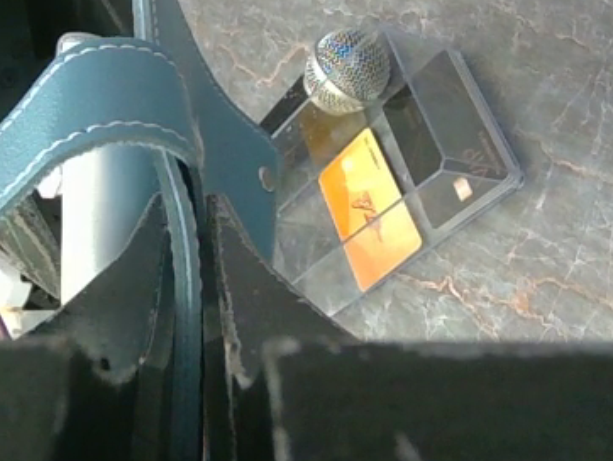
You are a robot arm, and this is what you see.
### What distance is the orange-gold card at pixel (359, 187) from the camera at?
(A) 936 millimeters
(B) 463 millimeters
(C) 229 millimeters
(B)

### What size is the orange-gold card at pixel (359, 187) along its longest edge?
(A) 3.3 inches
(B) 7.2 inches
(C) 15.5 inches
(A)

